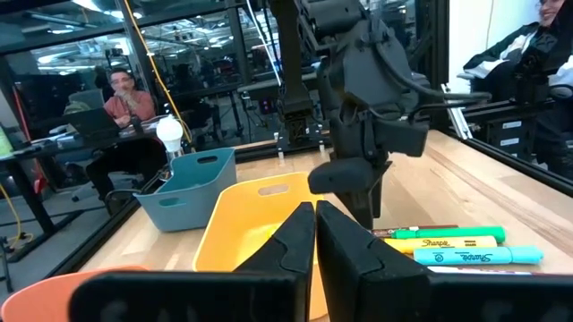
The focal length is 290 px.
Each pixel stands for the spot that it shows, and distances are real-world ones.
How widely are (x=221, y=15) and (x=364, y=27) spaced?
3.493 meters

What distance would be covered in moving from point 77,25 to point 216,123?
189.2 cm

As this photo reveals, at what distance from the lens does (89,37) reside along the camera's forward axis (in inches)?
128.91

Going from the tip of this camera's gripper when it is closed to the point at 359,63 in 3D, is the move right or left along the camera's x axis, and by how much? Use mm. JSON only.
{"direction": "right", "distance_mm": 57}

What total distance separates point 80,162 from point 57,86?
1162 mm

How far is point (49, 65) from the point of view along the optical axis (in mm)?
3350

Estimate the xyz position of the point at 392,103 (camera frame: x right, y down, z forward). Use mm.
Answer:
(101, -59, 283)

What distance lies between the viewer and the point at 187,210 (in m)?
0.467

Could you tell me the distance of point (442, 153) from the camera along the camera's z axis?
1.991ft

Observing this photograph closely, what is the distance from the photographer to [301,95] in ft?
2.271

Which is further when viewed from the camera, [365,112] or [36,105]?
[36,105]

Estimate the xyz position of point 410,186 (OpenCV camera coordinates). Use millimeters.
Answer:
(210, 40, 500)

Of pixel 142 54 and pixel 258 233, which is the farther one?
pixel 142 54

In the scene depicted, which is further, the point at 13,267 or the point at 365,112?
the point at 13,267

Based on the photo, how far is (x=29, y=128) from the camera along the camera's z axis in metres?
3.386

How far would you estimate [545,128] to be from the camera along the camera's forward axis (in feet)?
2.672

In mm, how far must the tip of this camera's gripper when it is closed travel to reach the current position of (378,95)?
204

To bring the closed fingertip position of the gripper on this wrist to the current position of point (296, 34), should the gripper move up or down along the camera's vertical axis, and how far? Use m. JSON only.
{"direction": "up", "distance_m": 0.282}

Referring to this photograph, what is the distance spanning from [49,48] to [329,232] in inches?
175.72

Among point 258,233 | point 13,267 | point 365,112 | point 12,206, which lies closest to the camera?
point 365,112

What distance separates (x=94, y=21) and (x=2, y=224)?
2307 mm

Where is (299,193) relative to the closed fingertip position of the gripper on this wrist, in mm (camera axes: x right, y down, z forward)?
(5, 26, 327)

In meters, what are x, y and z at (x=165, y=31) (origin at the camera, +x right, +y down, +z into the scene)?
(-1.423, -1.516, 3.301)

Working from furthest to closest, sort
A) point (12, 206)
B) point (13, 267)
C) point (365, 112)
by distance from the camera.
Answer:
point (12, 206) → point (13, 267) → point (365, 112)

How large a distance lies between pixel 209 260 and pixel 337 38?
281 millimetres

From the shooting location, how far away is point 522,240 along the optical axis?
13.30 inches

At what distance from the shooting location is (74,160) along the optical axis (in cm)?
304.1
